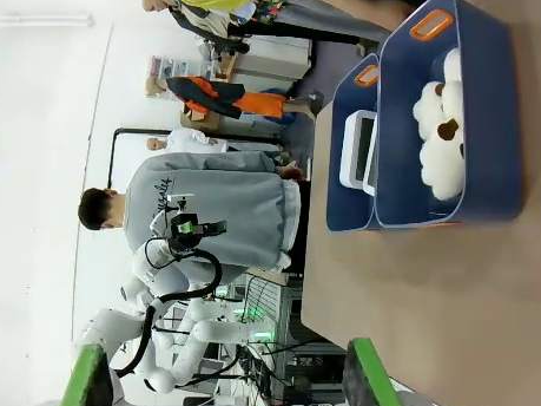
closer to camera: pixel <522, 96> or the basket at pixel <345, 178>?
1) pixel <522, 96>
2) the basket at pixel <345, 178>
1) pixel <522, 96>
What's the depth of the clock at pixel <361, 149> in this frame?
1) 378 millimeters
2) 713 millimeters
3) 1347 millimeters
2) 713 millimeters
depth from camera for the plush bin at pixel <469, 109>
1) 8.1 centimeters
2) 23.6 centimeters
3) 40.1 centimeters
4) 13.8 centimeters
3) 40.1 centimeters
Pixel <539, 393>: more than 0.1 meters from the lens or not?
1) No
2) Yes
2) Yes
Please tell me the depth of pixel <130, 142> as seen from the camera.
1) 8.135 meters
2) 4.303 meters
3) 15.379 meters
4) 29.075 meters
2) 4.303 meters
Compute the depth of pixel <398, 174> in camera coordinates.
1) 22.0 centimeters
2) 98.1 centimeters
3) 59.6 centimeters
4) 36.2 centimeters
3) 59.6 centimeters
